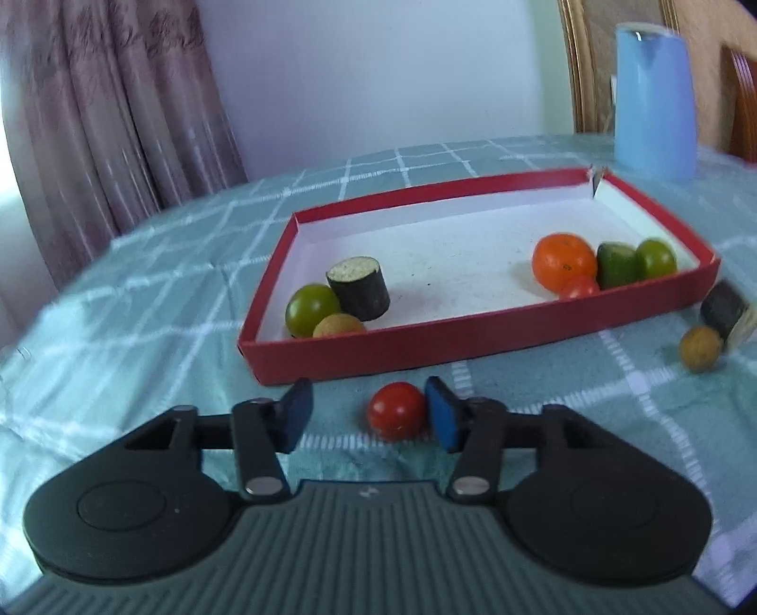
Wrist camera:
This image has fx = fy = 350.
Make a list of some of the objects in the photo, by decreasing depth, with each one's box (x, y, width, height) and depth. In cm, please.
1. red and white tray: [238, 168, 482, 217], 26.3 cm
2. dark eggplant piece: [326, 256, 64, 66], 20.6 cm
3. green tomato: [285, 284, 56, 54], 19.8 cm
4. orange tomato: [531, 233, 67, 61], 19.1 cm
5. small brown fruit: [313, 313, 53, 25], 18.0 cm
6. green tomato: [636, 239, 42, 41], 17.1 cm
7. red cherry tomato: [559, 276, 41, 23], 16.8 cm
8. red cherry tomato: [367, 382, 59, 60], 14.0 cm

